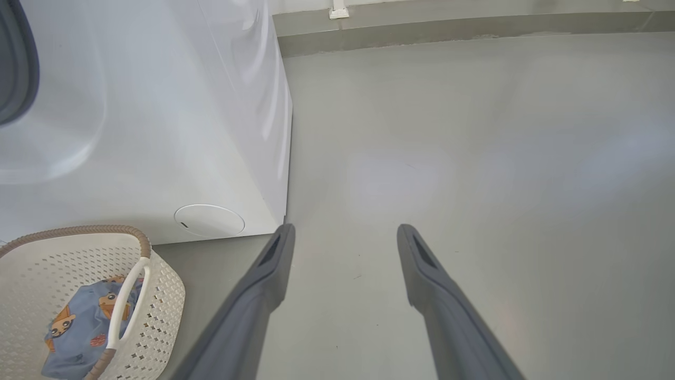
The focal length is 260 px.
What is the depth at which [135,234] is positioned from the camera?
0.35 metres

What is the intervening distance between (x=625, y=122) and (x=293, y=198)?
821 millimetres

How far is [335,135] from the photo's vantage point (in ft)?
2.14

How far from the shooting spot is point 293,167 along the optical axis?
0.60 meters

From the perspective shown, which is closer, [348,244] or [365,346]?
[365,346]

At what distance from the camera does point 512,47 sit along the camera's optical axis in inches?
33.40

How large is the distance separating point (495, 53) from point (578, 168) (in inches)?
19.73

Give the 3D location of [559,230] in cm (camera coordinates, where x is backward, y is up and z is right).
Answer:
(-45.0, -7.5, 39.3)

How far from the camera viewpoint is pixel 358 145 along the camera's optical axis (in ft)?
2.05

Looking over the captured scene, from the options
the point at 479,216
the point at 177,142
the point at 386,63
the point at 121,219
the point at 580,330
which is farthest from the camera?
the point at 386,63

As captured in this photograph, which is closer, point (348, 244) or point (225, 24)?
point (225, 24)

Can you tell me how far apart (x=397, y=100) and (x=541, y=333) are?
1.958ft

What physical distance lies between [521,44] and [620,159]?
1.767ft

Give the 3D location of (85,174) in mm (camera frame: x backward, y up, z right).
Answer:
(-321, 19, -331)

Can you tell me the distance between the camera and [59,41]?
21.0cm

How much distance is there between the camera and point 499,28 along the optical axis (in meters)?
0.88

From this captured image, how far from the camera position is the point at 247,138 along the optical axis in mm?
336

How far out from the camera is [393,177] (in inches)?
21.95

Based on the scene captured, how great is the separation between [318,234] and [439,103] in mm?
491

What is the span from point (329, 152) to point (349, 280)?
0.31 m

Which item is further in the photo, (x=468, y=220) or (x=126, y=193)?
(x=468, y=220)

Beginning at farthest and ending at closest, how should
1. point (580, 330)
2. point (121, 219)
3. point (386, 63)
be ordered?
point (386, 63) → point (121, 219) → point (580, 330)

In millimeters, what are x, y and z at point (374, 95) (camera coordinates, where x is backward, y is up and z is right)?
(-742, 270, 103)
